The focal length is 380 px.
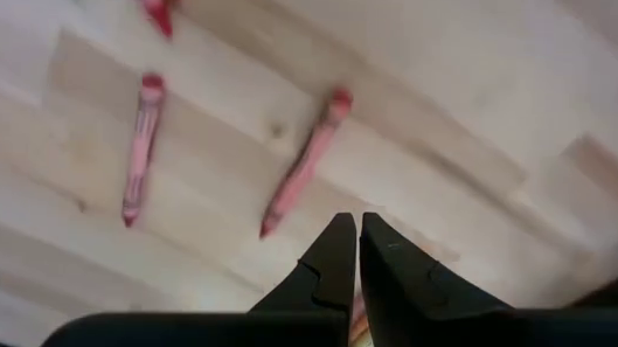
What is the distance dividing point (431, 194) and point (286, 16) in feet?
0.344

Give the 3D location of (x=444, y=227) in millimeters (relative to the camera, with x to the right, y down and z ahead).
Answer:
(70, 28, 194)

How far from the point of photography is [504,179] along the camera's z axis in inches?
6.84

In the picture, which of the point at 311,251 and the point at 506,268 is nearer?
the point at 311,251

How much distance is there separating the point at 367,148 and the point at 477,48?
6.0 cm

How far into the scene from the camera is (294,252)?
21.5cm

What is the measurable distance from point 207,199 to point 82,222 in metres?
0.077

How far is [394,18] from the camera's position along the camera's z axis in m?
0.138

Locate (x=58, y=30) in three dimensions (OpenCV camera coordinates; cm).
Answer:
(-9.8, -5.6, 15.3)

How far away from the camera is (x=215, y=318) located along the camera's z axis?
36mm

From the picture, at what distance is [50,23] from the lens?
15.2 cm

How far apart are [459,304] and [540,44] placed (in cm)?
12.2

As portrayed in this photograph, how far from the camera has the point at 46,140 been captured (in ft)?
0.606

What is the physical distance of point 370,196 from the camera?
18.7 centimetres

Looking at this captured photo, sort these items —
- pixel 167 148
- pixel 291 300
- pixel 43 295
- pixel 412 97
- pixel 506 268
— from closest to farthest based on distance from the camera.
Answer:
pixel 291 300 → pixel 412 97 → pixel 167 148 → pixel 506 268 → pixel 43 295

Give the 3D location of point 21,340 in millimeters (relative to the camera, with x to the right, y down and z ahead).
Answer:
(-215, 125, 294)

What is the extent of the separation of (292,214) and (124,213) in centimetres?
8.8

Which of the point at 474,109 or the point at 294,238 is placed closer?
the point at 474,109

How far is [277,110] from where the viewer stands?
16.4cm

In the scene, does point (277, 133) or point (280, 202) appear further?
point (280, 202)

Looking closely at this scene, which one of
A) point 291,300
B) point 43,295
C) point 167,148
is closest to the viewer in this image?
point 291,300

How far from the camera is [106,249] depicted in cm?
22.6

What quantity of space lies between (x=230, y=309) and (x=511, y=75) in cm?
21.0
